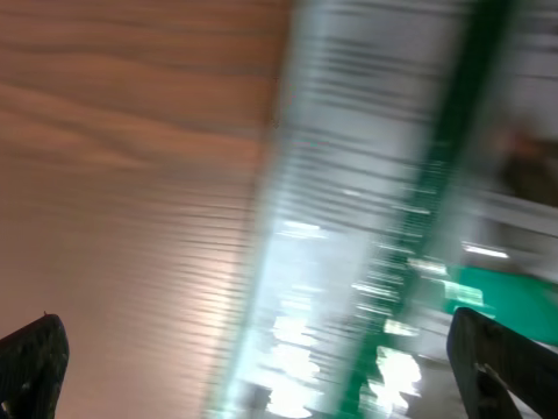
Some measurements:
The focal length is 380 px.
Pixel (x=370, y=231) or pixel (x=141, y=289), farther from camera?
Pixel (x=141, y=289).
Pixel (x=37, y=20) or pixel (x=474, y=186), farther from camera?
Pixel (x=37, y=20).
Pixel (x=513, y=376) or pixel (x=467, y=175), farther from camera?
Pixel (x=467, y=175).
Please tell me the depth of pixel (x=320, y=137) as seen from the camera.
That's 0.16 metres.
